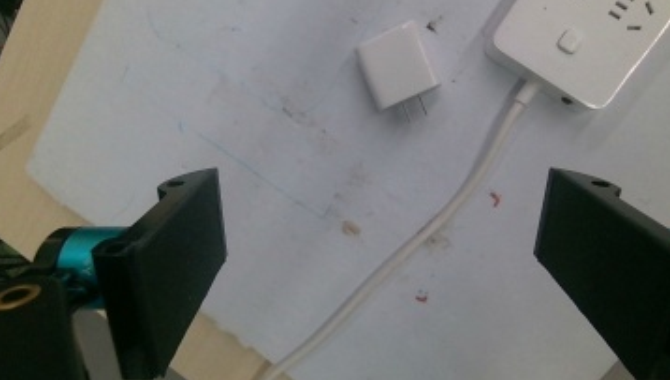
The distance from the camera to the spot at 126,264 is 7 cm.
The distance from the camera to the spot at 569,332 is 30 cm.
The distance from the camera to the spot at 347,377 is 34 cm.
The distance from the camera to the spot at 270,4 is 32 cm.
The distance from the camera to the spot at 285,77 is 32 cm.
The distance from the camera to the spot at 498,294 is 31 cm.
